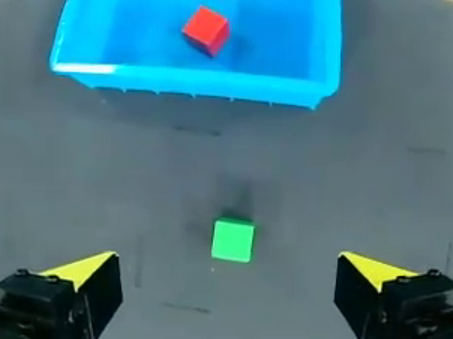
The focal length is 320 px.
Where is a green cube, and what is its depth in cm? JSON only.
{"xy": [233, 237], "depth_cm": 23.5}
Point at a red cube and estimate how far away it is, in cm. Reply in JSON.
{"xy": [207, 27], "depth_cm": 25.3}
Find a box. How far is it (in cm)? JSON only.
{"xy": [333, 6], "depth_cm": 20.9}
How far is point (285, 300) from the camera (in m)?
0.253
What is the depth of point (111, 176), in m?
0.273
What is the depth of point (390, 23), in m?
0.281
